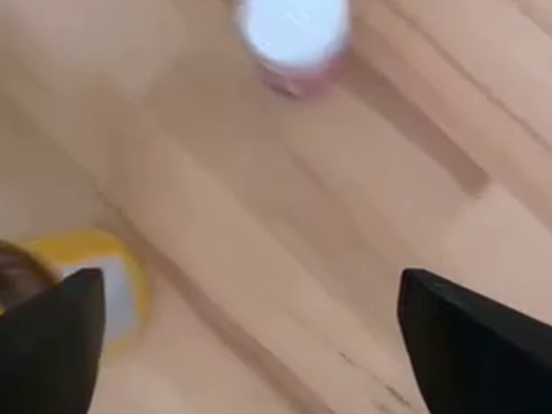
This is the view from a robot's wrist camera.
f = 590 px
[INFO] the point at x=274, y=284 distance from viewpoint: 0.296 m
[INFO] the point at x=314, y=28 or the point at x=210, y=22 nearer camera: the point at x=314, y=28
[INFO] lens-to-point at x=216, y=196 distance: 0.297 m
